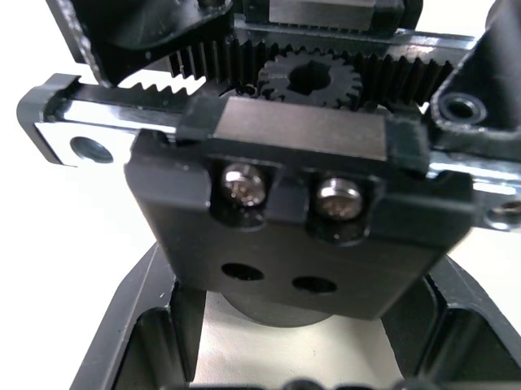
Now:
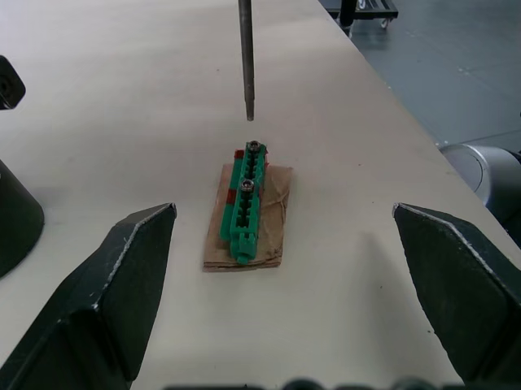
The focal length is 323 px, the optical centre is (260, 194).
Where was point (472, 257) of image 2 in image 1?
on the gripper
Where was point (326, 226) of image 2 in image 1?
out of view
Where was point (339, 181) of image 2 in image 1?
out of view
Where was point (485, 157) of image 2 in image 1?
out of view
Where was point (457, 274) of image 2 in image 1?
on the gripper
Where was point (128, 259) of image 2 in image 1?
on the gripper
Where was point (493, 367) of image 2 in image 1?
on the gripper
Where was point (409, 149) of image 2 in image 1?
out of view
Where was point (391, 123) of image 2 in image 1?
out of view
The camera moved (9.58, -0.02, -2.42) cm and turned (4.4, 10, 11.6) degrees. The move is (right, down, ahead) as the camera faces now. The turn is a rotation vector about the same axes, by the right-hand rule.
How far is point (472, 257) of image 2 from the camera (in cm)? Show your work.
In image 1: it moves with the camera, so can't triangulate
Depth by eye ≈ 6.6 cm
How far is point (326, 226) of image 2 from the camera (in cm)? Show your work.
In image 1: out of view, so can't triangulate
Depth by eye ≈ 12.0 cm
